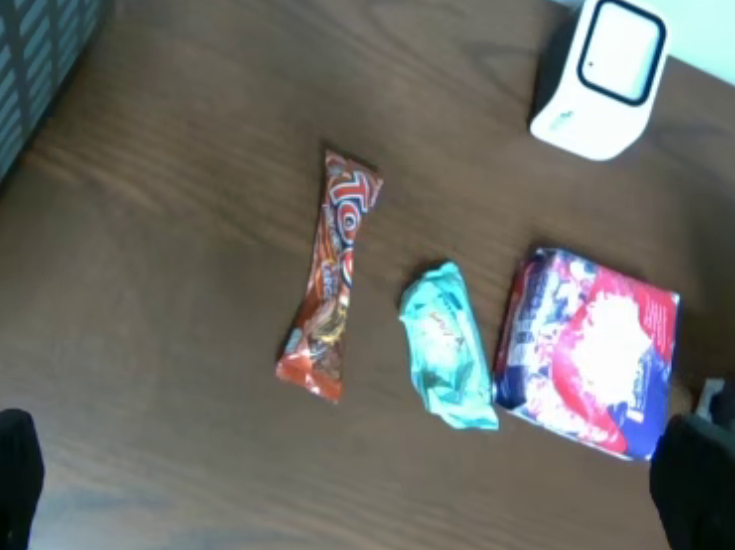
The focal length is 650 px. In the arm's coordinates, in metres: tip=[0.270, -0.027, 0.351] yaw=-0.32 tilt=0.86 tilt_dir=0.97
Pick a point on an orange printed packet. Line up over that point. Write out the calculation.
Orange printed packet: pixel (308, 366)
Going straight down, the gripper lands at: (166, 457)
Offset right in the picture ≈ 0.087 m
Offset up in the picture ≈ 0.061 m
Picture right, in the arm's axes = (cos(yaw), sin(yaw)) = (cos(-0.32), sin(-0.32)) = (0.949, -0.315)
Picture up, in the arm's axes = (-sin(yaw), cos(yaw)) = (0.315, 0.949)
Move = offset right · picture right + offset up · picture up = 0.087 · (0.949, -0.315) + 0.061 · (0.315, 0.949) = (0.102, 0.030) m
Target = tip + move = (0.270, -0.027) + (0.102, 0.030) = (0.372, 0.003) m
Distance to move = √(0.102² + 0.030²) = 0.106 m
Lined up before moving (within 0.02 m)? 0.106 ≥ 0.02, so no
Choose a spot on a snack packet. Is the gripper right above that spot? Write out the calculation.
Snack packet: pixel (445, 348)
Going straight down, the gripper lands at: (166, 457)
Offset right in the picture ≈ 0.185 m
Offset up in the picture ≈ 0.077 m
Picture right, in the arm's axes = (cos(yaw), sin(yaw)) = (cos(-0.32), sin(-0.32)) = (0.949, -0.315)
Picture up, in the arm's axes = (-sin(yaw), cos(yaw)) = (0.315, 0.949)
Move = offset right · picture right + offset up · picture up = 0.185 · (0.949, -0.315) + 0.077 · (0.315, 0.949) = (0.200, 0.015) m
Target = tip + move = (0.270, -0.027) + (0.200, 0.015) = (0.470, -0.012) m
Distance to move = √(0.200² + 0.015²) = 0.201 m
Lined up (within 0.02 m)? 0.201 ≥ 0.02, so no
